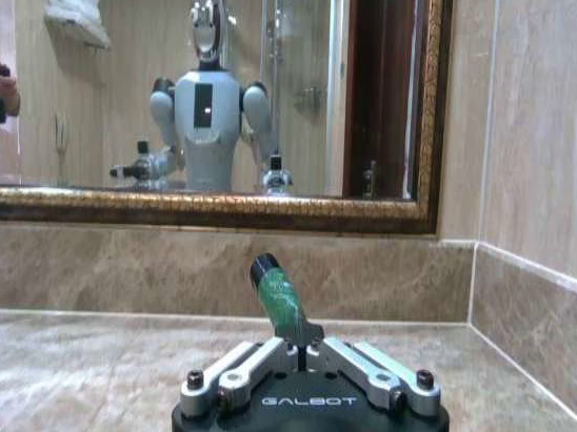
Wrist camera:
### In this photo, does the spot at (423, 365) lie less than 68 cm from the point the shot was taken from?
Yes

